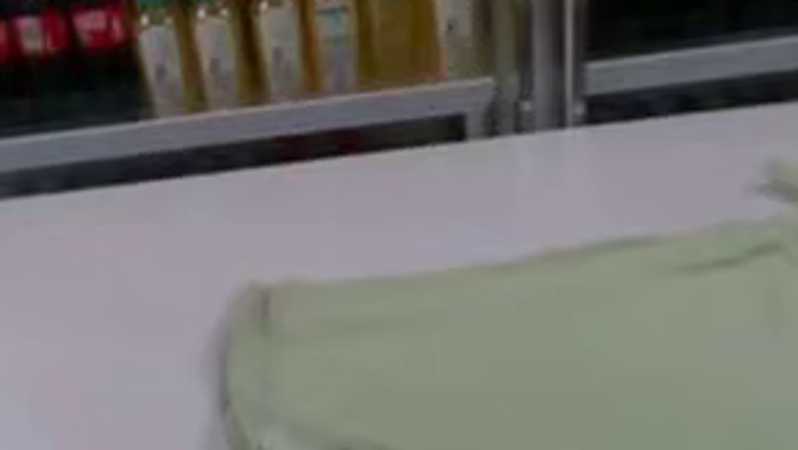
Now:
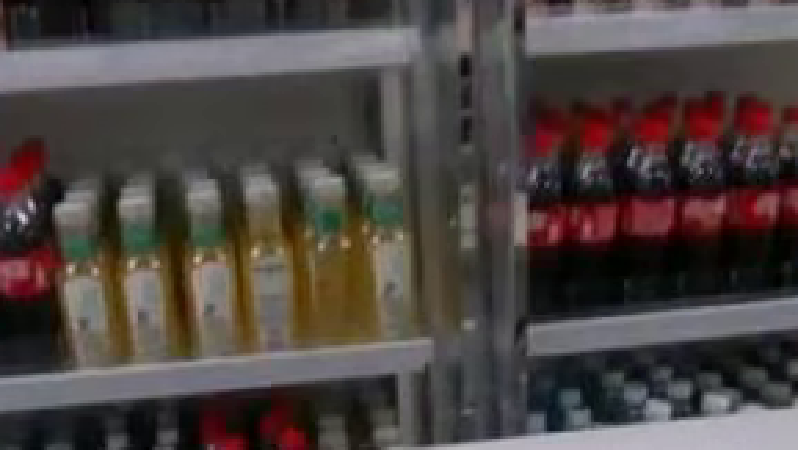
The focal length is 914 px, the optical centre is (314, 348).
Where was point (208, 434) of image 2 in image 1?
hidden
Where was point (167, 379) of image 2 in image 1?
[241, 124]
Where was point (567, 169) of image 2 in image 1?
out of view
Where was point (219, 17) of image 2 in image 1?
out of view
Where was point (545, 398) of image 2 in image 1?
hidden
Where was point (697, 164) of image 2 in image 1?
out of view
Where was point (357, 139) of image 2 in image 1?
out of view
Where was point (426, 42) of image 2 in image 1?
out of view
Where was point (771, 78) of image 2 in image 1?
out of view
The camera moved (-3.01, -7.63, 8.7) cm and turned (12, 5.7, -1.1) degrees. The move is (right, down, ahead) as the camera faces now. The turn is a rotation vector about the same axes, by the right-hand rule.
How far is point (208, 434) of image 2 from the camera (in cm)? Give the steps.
Same point in image 1: hidden, so can't triangulate
Estimated depth ≈ 116.0 cm
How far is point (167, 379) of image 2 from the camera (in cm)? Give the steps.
Same point in image 1: (241, 124)
Lens distortion: small
With the camera's turn undone = (241, 124) rotated by (-12, -5.7, 1.1) degrees = (154, 316)
Disparity in y = 316 - 379 = -63 px
Pixels from centre = 316 - 348 = -32 px
Depth = (focal length · move down - pixels from centre · move ahead) / disparity = (914 · (-7.63) - (-32) · 8.7) / (-63) = (-6973.82 - (-278.4)) / (-63) = -6695.42 / (-63) = 106.3 cm
